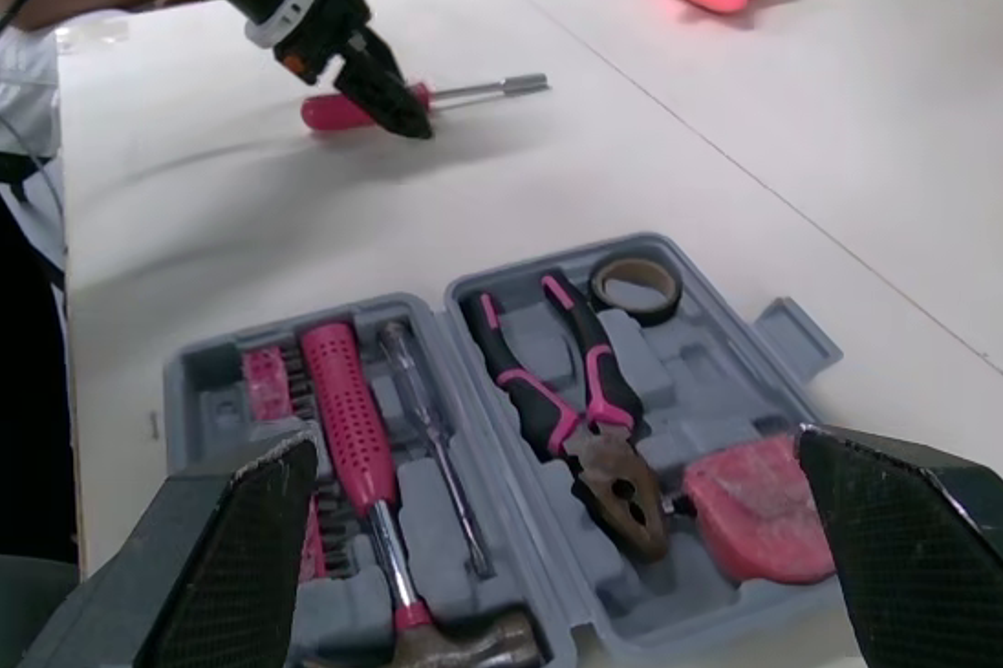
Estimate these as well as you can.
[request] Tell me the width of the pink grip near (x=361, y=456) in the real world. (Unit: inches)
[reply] 0.9
